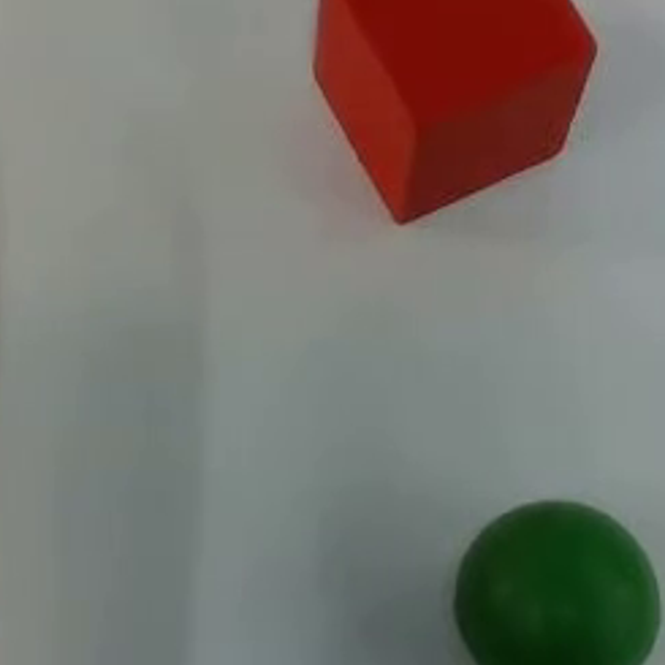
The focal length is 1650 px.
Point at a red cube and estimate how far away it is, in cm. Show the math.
Pixel: (454, 39)
Edge pixels: (332, 106), (567, 0)
Size in the image = √((567 − 332)² + (106 − 0)²) = 258 px
True size ≈ 6.4 cm
Depth = focal length × true size / size in the image = 1650 × 6.4 / 258 = 40.9 cm
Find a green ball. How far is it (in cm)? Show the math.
Pixel: (555, 582)
Edge pixels: (454, 603), (658, 603)
Size in the image = 658 − 454 = 204 px
True size ≈ 4.3 cm
Depth = focal length × true size / size in the image = 1650 × 4.3 / 204 = 34.8 cm
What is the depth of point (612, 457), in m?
0.398
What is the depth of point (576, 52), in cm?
37.9
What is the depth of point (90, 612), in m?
0.382
